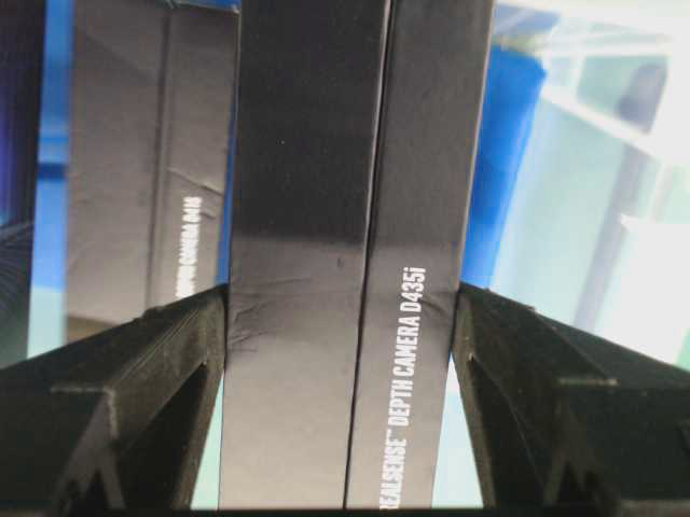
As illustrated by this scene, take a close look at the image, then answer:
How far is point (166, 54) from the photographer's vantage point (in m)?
0.226

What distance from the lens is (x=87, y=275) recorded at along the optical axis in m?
0.256

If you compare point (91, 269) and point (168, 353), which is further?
point (91, 269)

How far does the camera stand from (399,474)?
0.171 metres

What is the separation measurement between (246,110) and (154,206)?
0.116m

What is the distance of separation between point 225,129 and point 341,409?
11.0cm

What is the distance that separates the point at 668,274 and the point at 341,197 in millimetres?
99

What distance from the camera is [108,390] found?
96mm

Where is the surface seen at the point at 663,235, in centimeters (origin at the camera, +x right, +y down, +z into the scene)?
(8.7, -0.9, 18.9)

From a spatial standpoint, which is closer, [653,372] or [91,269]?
[653,372]

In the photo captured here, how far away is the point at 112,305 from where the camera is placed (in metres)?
0.259

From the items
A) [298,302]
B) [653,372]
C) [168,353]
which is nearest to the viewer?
[653,372]

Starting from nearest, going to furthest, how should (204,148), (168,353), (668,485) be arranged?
(668,485), (168,353), (204,148)

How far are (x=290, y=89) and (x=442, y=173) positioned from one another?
35 mm

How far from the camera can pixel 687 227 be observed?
184 millimetres

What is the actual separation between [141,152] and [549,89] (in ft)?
0.550

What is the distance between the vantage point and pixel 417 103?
13.7 centimetres

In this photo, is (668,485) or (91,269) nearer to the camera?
(668,485)

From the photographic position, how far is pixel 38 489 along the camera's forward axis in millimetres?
76

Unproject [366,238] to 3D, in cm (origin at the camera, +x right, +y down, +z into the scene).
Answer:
(0.6, -0.7, 15.3)

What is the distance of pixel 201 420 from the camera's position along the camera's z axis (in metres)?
0.137

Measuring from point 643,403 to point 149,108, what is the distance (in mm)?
191

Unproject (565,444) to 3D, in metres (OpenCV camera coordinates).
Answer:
(0.030, 0.024, 0.094)
